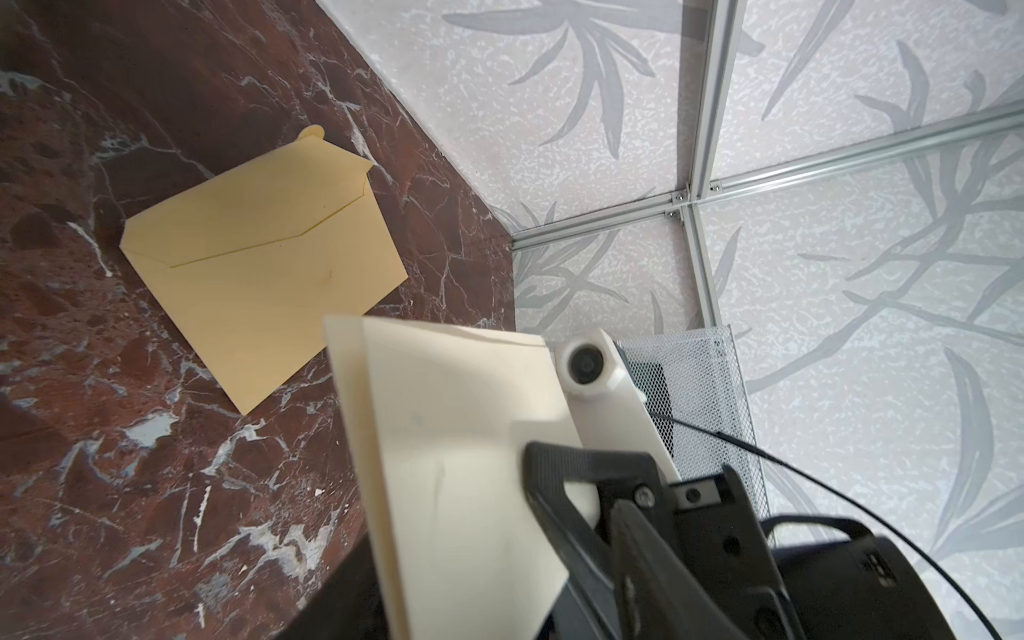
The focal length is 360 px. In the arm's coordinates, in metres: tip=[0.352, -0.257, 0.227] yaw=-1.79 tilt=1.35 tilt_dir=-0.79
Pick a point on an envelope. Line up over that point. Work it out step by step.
Envelope: at (265, 278)
Going straight down, the gripper lands at: (87, 523)
Offset right in the image ≈ 0.033 m
Offset up in the image ≈ 0.149 m
Image right, in the arm's axes = (cos(yaw), sin(yaw)) = (cos(-1.79), sin(-1.79)) = (-0.217, -0.976)
Image up, in the arm's axes = (-sin(yaw), cos(yaw)) = (0.976, -0.217)
Move = offset right × image right + offset up × image up = 0.033 × (-0.217, -0.976) + 0.149 × (0.976, -0.217) = (0.138, -0.065) m
Goal = tip + move = (0.352, -0.257) + (0.138, -0.065) = (0.490, -0.322) m
Length of the move = √(0.138² + (-0.065)²) = 0.153 m
Already lined up (within 0.02 m)? 0.153 ≥ 0.02, so no
